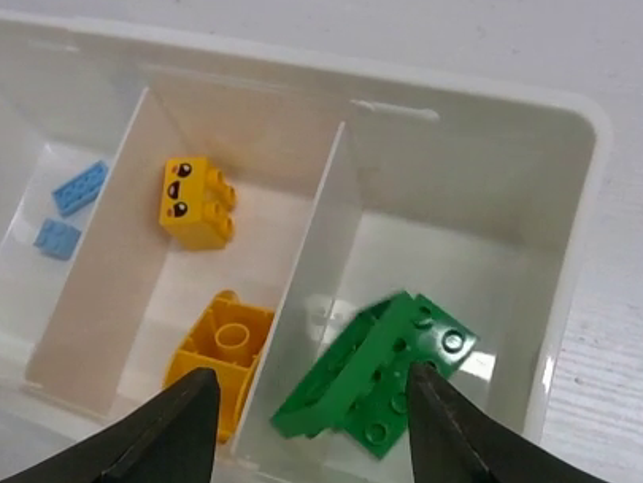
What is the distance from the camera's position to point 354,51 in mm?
328

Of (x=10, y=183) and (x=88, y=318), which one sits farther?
(x=10, y=183)

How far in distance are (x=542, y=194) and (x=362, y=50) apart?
14.0 centimetres

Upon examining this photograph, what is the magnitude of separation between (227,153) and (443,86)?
0.414 feet

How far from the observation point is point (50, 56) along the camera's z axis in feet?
0.88

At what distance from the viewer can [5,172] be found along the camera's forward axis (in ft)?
1.08

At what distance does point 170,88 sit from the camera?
0.26 metres

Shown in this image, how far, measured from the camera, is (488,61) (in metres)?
0.31

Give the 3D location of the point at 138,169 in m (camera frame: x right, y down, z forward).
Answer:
(-0.076, -0.030, 0.266)

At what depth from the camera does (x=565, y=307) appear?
0.554ft

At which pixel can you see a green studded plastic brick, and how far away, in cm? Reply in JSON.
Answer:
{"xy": [364, 369], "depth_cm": 23.1}

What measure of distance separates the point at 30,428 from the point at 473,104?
0.809 ft

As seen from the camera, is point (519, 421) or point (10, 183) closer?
point (519, 421)

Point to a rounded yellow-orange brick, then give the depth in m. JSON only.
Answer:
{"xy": [227, 356], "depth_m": 0.234}

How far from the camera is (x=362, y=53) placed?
326mm

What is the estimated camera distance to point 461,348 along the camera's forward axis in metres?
0.24

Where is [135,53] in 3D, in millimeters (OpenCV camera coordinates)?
(-70, -71, 245)

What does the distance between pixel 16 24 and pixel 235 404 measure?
0.572 feet

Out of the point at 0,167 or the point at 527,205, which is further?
the point at 0,167
